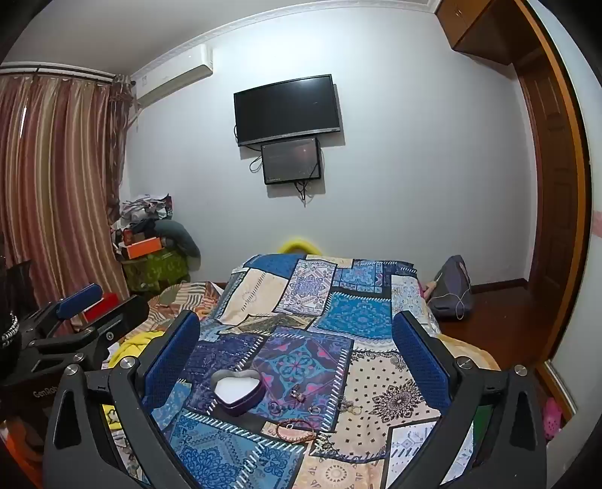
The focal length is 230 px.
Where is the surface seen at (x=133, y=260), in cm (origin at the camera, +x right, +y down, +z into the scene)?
(-125.4, 9.3, 151.5)

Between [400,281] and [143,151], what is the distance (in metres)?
2.401

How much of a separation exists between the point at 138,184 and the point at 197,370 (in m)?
2.185

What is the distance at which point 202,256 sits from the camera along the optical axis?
193.1cm

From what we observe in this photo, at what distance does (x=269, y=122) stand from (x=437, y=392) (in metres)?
1.688

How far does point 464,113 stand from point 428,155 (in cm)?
51.2

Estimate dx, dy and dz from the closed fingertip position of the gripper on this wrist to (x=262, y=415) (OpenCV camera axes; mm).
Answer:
(-53, 249, 191)

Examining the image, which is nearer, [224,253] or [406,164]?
[406,164]

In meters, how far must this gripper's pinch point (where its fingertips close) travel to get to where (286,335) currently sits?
0.443

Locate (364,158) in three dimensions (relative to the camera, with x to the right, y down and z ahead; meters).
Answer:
(0.486, -0.614, 1.450)

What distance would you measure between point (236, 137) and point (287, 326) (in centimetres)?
143.9

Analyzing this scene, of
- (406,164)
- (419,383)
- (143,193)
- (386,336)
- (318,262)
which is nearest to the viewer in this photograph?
(419,383)

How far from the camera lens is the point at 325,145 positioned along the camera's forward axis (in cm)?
148.2

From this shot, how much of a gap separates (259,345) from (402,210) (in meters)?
1.384

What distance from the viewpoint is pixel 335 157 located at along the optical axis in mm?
1494

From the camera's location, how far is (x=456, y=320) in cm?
122.1

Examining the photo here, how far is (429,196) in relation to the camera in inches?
55.48

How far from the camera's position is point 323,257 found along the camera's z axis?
1.025m

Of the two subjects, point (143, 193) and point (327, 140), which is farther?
point (143, 193)

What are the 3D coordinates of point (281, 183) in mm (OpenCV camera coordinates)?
(-82, -468, 1626)

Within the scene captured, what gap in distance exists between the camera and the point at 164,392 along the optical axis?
2.83 inches

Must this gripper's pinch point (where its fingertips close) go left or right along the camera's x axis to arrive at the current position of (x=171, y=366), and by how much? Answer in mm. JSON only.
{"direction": "left", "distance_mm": 54}

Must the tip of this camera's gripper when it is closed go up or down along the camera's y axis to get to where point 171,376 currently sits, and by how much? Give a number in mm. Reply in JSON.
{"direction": "down", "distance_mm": 19}

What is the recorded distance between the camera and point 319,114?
136.8 centimetres

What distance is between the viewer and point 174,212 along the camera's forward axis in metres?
1.879

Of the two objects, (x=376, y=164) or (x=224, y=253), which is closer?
(x=376, y=164)

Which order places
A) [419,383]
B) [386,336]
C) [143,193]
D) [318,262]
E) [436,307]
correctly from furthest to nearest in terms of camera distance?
[143,193] > [436,307] > [318,262] > [386,336] > [419,383]
